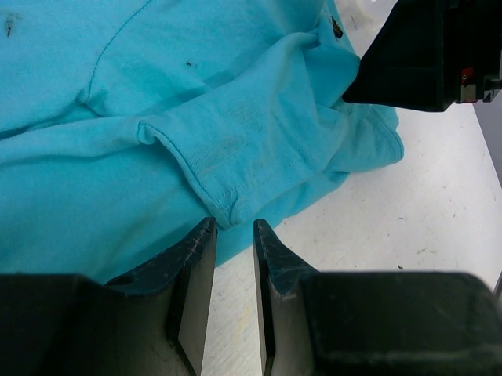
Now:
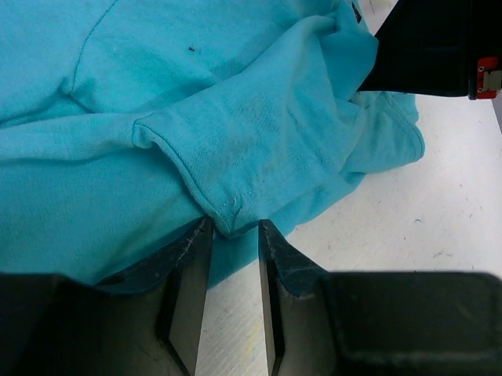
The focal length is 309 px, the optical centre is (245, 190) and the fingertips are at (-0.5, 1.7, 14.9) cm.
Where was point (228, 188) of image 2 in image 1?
[224, 181]
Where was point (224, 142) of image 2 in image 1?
[217, 140]
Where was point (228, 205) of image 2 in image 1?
[224, 197]
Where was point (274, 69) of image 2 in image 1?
[260, 78]
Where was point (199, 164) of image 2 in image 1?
[197, 159]
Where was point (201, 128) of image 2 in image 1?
[196, 127]
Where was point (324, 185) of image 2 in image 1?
[309, 182]
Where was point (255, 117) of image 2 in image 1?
[244, 119]
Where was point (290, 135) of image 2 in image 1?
[276, 136]
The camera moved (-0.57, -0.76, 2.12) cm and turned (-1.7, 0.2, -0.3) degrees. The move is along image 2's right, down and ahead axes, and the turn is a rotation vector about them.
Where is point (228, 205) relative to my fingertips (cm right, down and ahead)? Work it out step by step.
In image 1: (224, 197)
Lens distortion: small
Corrected for the turn = (224, 197) rotated by (1.7, -0.2, 0.3) degrees = (223, 188)
Disparity in y = 188 - 205 = -17 px
Pixels from centre = 188 - 190 = -2 px
Depth = (focal length · move down - pixels from centre · move ahead) / disparity = (309 · (-0.76) - (-2) · 2.12) / (-17) = (-234.84 - (-4.24)) / (-17) = -230.6 / (-17) = 13.6 cm
Right of the camera = (x - centre x) · depth / focal length = (228 - 245) · 13.6 / 309 = -0.7 cm
Down from the camera = (y - centre y) · depth / focal length = (205 - 190) · 13.6 / 309 = 0.7 cm
From the fingertips = (right, down, depth) - fingertips = (-0.7, 0.7, 13.6) - (-0.5, 1.7, 14.9) = (-0.2, -1.0, -1.3) cm
Would the fingertips close on that exact spot? maybe
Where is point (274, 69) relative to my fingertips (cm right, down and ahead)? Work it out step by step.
In image 1: (260, 78)
Lens distortion: small, but the parallax is too slight for a reliable depth
Depth ≈ 15.0 cm
Right of the camera ≈ 1.5 cm
Down from the camera ≈ -6.0 cm
From the fingertips = (right, down, depth) - fingertips = (1.5, -6.0, 15.0) - (-0.5, 1.7, 14.9) = (2.0, -7.7, 0.1) cm
Would the fingertips close on that exact spot? no
